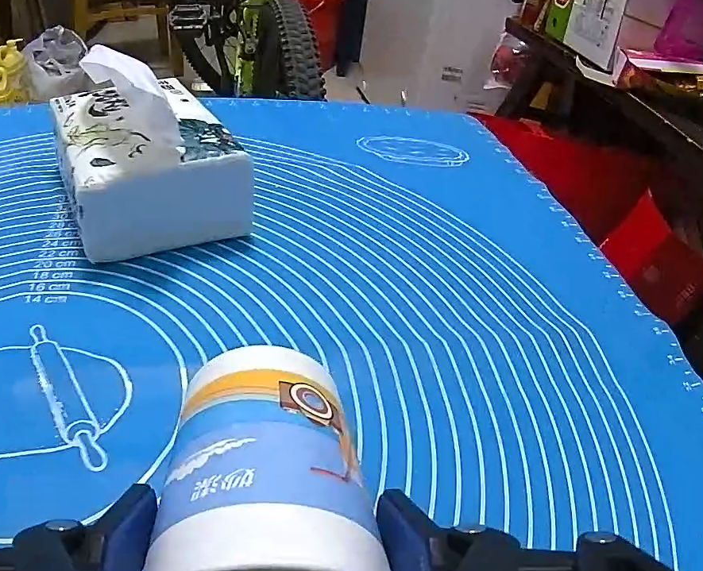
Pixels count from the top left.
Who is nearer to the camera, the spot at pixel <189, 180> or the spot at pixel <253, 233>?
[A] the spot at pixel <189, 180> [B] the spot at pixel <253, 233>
[A] the spot at pixel <189, 180>
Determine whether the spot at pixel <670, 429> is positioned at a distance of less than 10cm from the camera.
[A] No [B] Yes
[A] No
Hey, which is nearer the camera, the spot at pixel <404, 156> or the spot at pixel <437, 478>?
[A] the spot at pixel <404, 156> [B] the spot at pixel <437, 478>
[B] the spot at pixel <437, 478>
